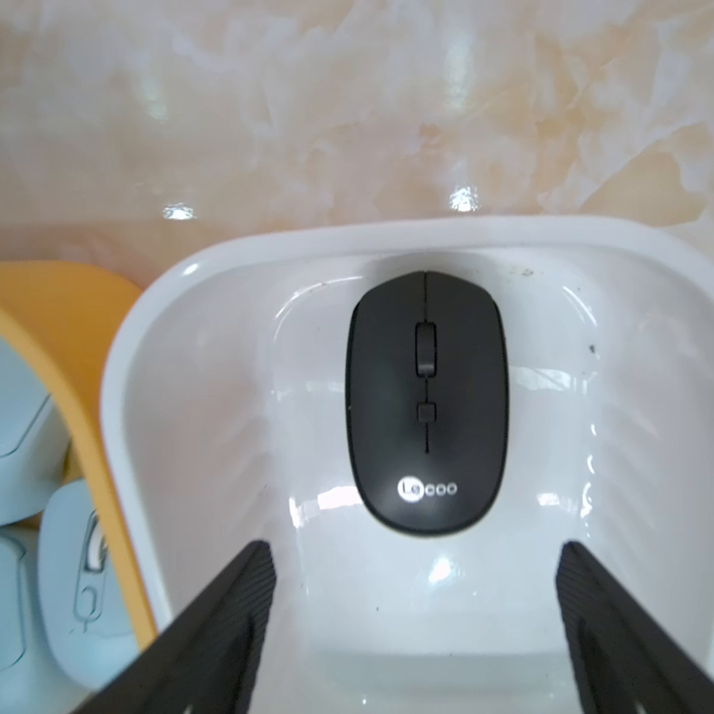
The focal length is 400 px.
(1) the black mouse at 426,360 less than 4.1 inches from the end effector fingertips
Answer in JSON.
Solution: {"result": true}
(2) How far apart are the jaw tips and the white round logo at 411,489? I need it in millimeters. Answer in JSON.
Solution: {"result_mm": 43}
